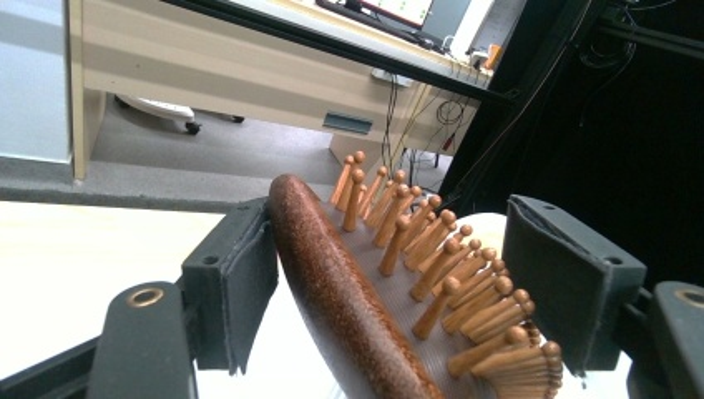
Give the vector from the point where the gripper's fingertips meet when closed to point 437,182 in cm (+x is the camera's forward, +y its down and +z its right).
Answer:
(180.0, -9.6, 44.9)

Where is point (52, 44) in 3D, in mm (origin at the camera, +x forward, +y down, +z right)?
(938, -407, -785)

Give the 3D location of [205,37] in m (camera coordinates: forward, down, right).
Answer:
(1.080, -0.488, -0.441)

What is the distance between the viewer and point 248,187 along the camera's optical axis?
1477mm

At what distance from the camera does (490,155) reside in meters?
1.327

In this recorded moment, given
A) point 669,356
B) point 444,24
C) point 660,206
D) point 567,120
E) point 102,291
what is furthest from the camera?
point 444,24

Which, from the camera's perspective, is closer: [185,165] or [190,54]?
[190,54]

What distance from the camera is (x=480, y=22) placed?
4209mm

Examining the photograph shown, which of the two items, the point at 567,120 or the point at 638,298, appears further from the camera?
the point at 567,120

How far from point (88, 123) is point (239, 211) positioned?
4.556 ft

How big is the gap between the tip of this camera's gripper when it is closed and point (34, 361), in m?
0.199

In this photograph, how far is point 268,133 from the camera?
1.966m

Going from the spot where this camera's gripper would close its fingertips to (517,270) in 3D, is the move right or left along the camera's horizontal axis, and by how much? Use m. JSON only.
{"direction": "right", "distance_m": 0.032}

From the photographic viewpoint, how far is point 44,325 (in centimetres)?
19.6

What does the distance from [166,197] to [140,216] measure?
1.042m

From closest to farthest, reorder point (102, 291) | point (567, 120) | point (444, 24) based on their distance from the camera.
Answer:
point (102, 291)
point (567, 120)
point (444, 24)

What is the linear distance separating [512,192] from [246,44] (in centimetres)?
112.5

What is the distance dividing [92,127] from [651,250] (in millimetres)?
1884

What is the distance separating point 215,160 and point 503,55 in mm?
1196

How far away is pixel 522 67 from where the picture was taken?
1.224m

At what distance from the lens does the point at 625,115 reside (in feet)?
3.839

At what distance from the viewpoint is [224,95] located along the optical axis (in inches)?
48.01

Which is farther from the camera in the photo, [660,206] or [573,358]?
[660,206]

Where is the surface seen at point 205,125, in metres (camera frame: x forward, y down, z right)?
(1.783, -0.365, -0.726)

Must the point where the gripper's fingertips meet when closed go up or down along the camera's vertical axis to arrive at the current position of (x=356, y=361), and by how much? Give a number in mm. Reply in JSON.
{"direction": "down", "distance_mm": 19}

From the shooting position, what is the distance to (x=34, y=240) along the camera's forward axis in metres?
0.250

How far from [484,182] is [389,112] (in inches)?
18.30
